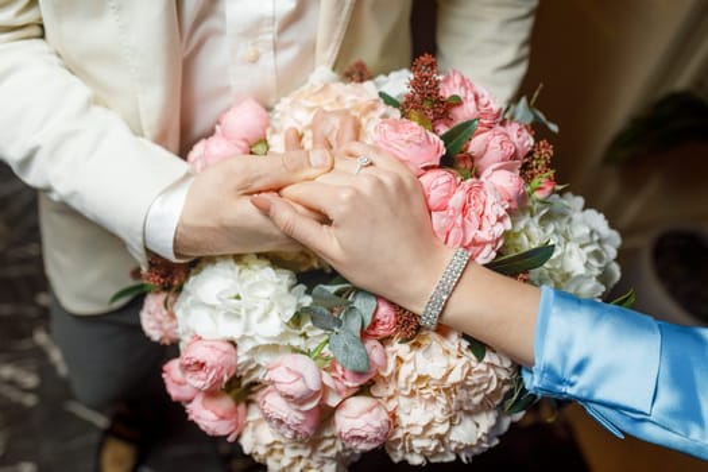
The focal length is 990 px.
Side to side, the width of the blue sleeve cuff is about 90 mm.
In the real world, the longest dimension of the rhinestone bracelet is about 60 mm.
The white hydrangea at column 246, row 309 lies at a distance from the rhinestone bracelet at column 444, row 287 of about 139 mm.
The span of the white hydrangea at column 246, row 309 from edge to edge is 104 mm.
